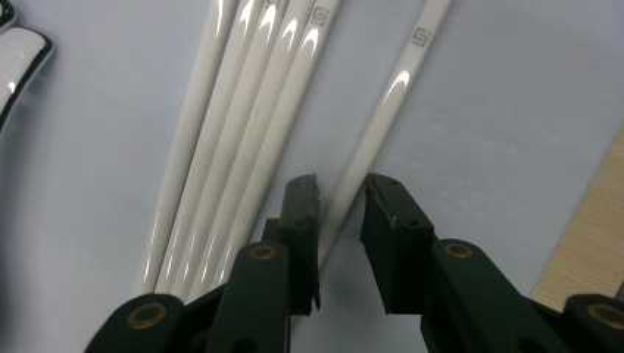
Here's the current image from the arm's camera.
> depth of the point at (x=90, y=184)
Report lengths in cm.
11 cm.
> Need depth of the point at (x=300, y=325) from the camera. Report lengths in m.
0.11 m.
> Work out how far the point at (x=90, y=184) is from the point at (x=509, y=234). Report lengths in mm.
147 mm.
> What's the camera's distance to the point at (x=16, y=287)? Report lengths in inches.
5 in.
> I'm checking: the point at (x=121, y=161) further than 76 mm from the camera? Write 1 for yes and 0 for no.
1
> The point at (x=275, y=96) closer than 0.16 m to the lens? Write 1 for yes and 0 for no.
1
